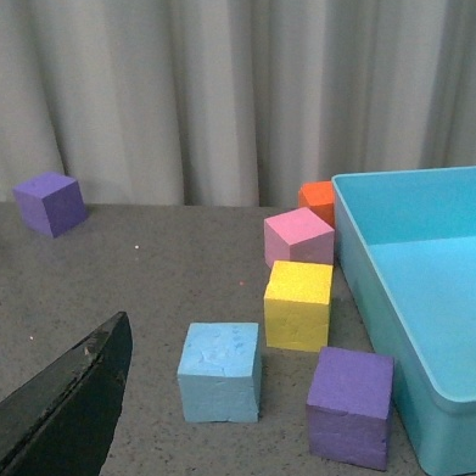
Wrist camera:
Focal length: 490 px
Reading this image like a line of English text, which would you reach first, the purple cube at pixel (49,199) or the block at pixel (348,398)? the purple cube
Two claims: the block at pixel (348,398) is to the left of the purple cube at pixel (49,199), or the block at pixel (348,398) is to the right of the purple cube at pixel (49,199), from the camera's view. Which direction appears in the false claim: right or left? left
